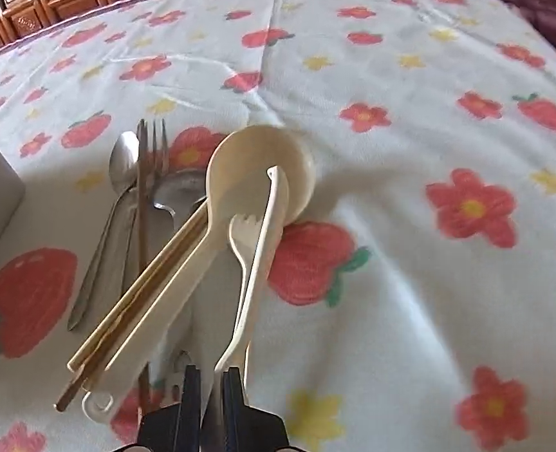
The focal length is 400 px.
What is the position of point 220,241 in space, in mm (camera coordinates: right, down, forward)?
(-28, 8, 190)

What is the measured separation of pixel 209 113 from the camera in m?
0.292

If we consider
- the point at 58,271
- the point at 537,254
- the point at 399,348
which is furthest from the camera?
the point at 58,271

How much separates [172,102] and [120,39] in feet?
0.803

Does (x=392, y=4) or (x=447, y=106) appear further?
(x=392, y=4)

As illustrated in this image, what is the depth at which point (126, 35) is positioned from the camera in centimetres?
47.2

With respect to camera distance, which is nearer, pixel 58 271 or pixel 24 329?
pixel 24 329

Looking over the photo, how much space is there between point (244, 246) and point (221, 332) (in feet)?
0.133

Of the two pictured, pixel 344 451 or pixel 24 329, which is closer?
pixel 344 451

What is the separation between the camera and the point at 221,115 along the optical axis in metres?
0.286

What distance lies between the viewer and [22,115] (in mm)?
376

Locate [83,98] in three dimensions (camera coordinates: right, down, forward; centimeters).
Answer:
(-19.4, -13.9, 36.1)

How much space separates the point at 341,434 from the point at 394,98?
0.231 metres

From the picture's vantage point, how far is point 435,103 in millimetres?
267

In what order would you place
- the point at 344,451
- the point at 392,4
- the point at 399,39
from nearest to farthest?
the point at 344,451
the point at 399,39
the point at 392,4

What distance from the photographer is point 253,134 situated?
0.672 ft

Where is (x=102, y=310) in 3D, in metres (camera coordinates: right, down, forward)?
(-0.090, 0.042, 0.187)

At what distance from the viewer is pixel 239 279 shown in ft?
0.618

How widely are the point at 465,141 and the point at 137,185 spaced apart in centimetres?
21.4

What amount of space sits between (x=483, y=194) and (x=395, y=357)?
0.372ft

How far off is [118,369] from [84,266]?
0.086m

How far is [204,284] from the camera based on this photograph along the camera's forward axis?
0.189 meters

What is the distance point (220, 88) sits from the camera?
0.315 m
